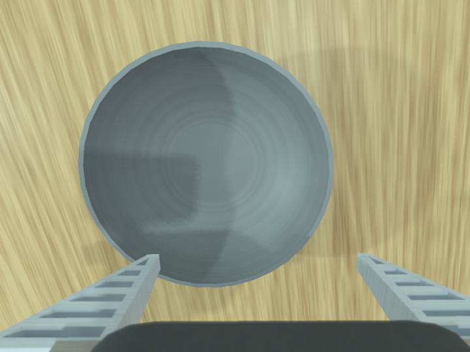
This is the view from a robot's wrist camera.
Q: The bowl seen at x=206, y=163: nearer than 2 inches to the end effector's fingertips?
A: Nope.
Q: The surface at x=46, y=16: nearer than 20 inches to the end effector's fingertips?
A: Yep.
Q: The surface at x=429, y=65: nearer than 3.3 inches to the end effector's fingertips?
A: Nope.
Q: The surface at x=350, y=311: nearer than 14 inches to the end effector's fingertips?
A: Yep.
